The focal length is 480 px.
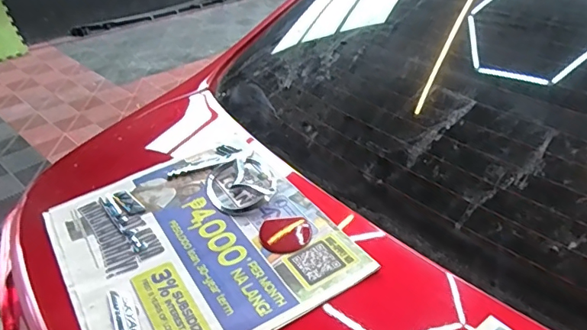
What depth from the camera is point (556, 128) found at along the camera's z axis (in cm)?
55.7

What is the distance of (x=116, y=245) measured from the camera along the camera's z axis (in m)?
0.55

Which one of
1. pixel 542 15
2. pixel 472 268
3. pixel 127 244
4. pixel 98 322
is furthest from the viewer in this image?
pixel 542 15

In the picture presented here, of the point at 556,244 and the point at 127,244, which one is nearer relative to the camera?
the point at 556,244

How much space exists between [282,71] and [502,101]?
0.35m

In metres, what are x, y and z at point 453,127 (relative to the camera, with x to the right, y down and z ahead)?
(0.193, -0.044, 0.602)

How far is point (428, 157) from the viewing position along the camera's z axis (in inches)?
23.21

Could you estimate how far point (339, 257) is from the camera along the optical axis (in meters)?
0.51

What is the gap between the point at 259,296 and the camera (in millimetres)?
476

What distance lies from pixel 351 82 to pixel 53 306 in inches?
19.00

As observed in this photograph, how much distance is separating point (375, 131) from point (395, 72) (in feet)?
0.35

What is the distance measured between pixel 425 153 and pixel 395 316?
22.1 centimetres

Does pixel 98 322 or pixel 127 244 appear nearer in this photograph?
pixel 98 322

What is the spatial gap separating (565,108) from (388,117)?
0.20 m

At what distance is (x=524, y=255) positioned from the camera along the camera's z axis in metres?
0.49

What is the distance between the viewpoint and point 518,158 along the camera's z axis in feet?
1.80

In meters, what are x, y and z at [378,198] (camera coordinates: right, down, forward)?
(0.100, 0.041, 0.584)

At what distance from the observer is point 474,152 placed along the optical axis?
1.878 ft

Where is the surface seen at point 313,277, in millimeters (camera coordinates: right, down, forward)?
(18, 116, 492)

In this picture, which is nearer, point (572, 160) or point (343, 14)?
point (572, 160)

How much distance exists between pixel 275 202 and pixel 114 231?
197mm

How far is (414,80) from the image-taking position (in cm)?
67.1

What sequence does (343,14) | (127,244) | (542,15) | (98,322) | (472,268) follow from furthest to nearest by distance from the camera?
(343,14) → (542,15) → (127,244) → (472,268) → (98,322)
